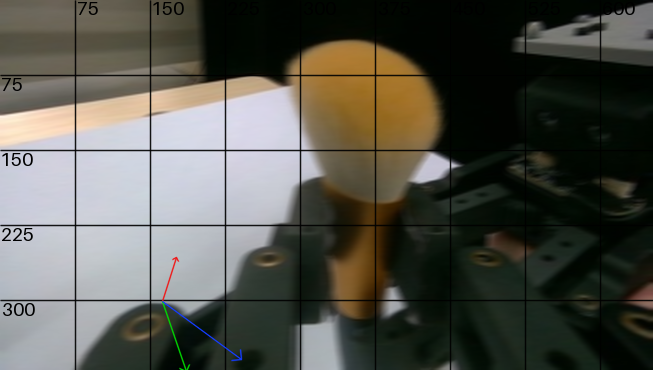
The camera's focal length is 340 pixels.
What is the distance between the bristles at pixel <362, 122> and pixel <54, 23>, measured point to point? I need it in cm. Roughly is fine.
158 cm or so.
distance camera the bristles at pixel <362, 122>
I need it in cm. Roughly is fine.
Roughly 7 cm from the viewpoint.
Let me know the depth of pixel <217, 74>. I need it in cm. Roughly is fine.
Around 138 cm.
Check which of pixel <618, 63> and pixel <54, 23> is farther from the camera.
Pixel <54, 23>, it's more distant.
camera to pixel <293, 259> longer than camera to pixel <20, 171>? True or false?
False
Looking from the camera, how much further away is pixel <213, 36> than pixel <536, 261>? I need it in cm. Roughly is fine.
Close to 116 cm.
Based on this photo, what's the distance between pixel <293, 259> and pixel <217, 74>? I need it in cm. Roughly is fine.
Estimated: 146 cm.
